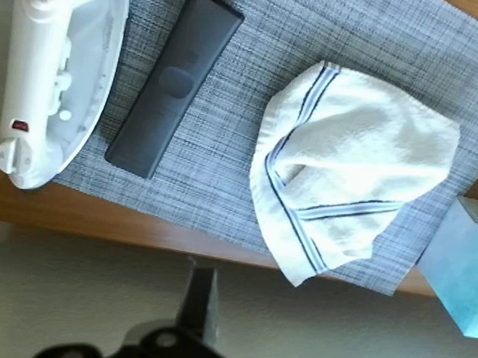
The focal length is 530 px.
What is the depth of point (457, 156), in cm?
61.8
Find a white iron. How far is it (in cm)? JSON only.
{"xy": [52, 33], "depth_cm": 36.7}
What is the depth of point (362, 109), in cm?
55.1
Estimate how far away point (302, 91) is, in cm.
52.8
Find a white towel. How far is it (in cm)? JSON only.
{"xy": [355, 147], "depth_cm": 55.8}
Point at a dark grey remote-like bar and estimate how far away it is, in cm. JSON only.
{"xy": [207, 24], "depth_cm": 47.1}
